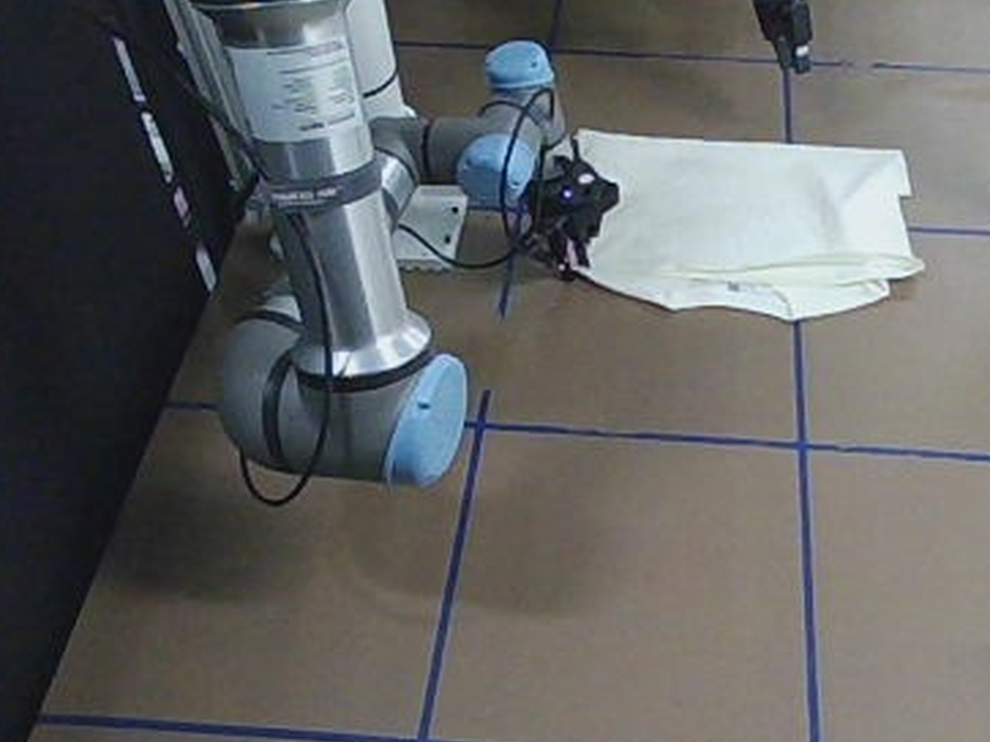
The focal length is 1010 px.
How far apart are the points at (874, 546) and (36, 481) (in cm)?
92.5
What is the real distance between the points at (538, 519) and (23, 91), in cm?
68.2
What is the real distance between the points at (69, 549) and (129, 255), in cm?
36.5
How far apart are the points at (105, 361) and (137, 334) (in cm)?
8.7
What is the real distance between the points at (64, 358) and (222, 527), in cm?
25.2
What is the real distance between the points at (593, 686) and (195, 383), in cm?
65.2
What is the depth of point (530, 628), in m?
1.09
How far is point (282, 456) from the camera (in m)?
0.87
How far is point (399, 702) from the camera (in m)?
1.05
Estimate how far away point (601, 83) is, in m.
1.66
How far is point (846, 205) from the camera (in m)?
1.45
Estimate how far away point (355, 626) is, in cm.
109.3
